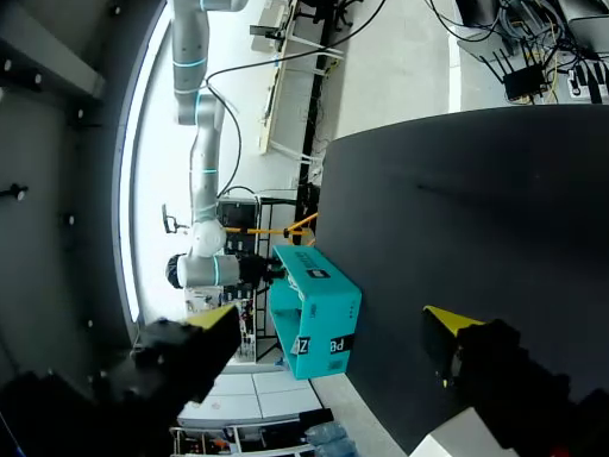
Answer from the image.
nearest to cam (the surface at column 243, row 111|the teal box @ column 324, row 300):
the teal box @ column 324, row 300
lens-to-surface at column 334, row 381 distance:
2.4 m
the surface at column 363, row 311 distance to camera:
0.6 m
